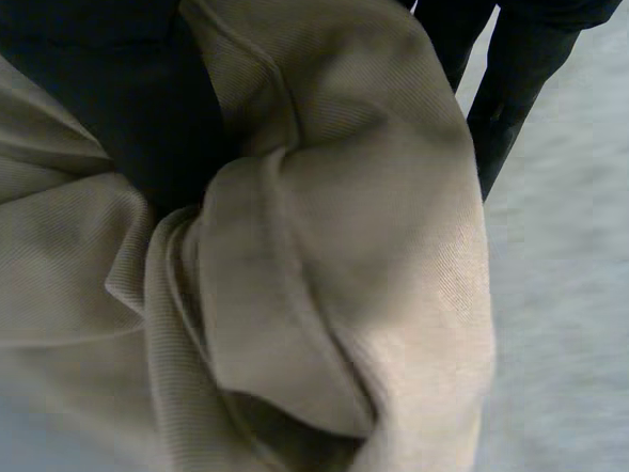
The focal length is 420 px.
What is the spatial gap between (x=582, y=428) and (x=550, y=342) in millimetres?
100

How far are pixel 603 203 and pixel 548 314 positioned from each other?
15.8 cm

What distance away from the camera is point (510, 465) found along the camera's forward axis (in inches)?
19.36

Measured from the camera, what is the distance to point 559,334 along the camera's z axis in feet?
1.664

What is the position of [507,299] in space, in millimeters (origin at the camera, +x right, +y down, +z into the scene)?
(247, 81, 535)

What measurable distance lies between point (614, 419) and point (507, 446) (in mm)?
121

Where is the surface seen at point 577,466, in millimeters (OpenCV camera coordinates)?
(299, 262, 471)

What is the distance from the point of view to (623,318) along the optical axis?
49.0 cm

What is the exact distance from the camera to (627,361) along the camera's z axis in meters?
0.479

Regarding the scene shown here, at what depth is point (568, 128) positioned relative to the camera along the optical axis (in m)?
0.560

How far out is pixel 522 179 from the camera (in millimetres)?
563

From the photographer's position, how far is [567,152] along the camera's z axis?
55.3 cm

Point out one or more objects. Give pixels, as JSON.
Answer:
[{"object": "khaki garment", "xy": [330, 254]}]

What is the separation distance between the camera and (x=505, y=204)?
0.563m

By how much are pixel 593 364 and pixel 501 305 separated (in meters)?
0.118
